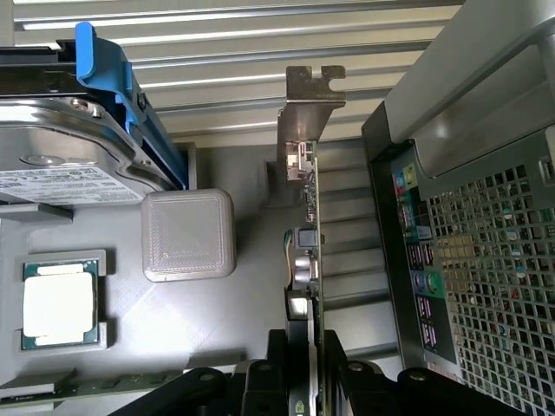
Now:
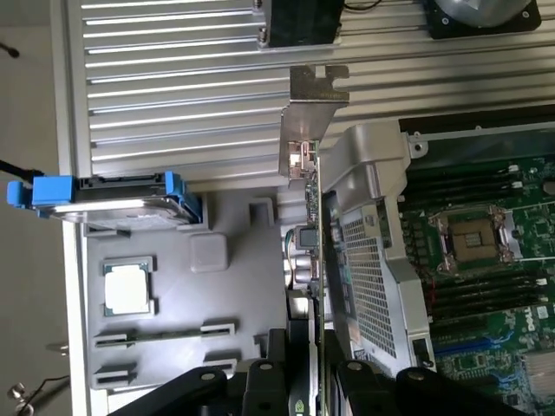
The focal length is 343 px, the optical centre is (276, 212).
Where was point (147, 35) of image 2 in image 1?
out of view
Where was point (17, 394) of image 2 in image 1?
out of view
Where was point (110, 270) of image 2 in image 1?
[34, 273]
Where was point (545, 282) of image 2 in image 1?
out of view
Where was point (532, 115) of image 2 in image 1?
out of view
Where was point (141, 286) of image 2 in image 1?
[86, 299]
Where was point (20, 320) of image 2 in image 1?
out of view
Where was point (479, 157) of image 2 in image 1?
out of view
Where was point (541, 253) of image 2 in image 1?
out of view
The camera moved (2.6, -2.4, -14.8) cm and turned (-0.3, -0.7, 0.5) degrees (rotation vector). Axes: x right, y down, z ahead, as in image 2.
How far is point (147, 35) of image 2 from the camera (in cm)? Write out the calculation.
Match in image 1: out of view, so can't triangulate
Depth by eye ≈ 43.5 cm
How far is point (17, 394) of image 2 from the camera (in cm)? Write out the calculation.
Match in image 1: out of view, so can't triangulate
Depth by eye ≈ 53.4 cm
